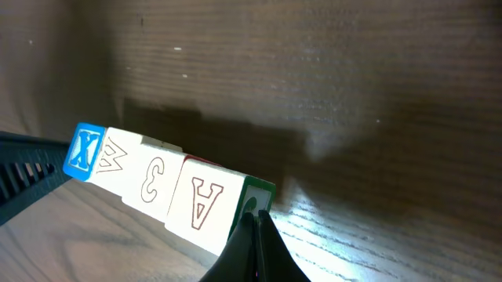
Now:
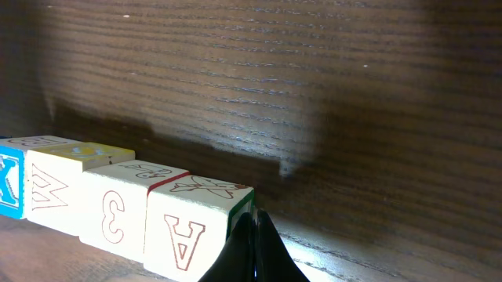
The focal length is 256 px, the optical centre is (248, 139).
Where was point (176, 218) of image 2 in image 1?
moved
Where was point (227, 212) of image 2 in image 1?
moved
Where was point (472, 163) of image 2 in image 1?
[478, 207]
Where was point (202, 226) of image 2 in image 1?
moved
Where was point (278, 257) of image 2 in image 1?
on the gripper
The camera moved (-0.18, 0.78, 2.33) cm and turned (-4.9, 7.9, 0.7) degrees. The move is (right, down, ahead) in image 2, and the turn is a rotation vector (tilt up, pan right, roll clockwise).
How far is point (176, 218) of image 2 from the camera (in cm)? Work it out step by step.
Same point in image 1: it moved, so can't triangulate
Depth ≈ 8.3 cm
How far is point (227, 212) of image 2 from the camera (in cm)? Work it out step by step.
Same point in image 1: it moved, so can't triangulate
Depth ≈ 7.8 cm
